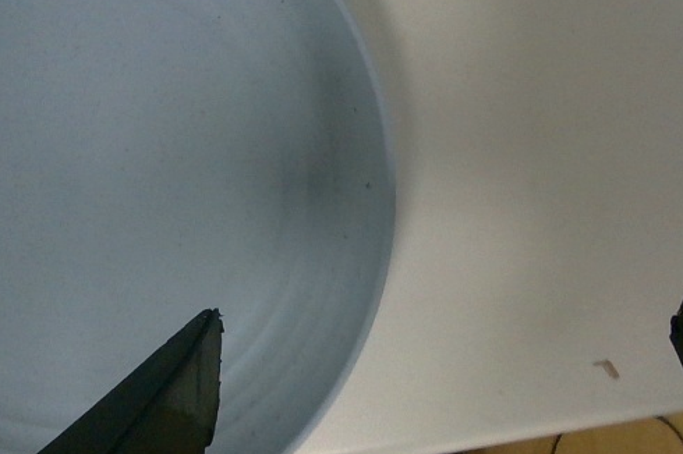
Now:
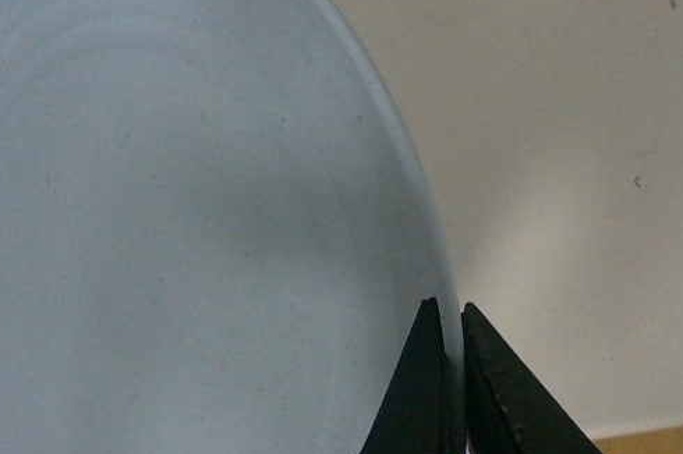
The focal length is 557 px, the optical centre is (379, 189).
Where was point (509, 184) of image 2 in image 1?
[570, 139]
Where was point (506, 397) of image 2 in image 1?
on the gripper
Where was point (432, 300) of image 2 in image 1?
on the gripper
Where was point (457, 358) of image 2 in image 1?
on the gripper
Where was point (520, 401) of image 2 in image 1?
on the gripper
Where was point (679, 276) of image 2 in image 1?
out of view
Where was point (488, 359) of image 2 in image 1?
on the gripper
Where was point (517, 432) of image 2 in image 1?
on the gripper
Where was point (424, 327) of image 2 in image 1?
on the gripper
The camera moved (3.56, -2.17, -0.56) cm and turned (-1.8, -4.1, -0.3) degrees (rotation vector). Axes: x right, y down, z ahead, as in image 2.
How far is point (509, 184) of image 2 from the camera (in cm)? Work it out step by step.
In image 1: (570, 139)
Lens distortion: small
Corrected for the turn = (570, 139) rotated by (1.8, 4.1, 0.3) degrees = (617, 121)
Parallax in x = 617 - 509 = 108 px
Pixels from centre = 617 - 379 = 238 px
Depth = (focal length * move right - pixels from centre * move ahead) / parallax = (557 * 3.56 - 238 * (-0.56)) / 108 = (1982.92 - (-133.28)) / 108 = 2116.2 / 108 = 19.6 cm
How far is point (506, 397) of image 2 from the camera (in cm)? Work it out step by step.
In image 1: it moves with the camera, so can't triangulate
Depth ≈ 7.3 cm
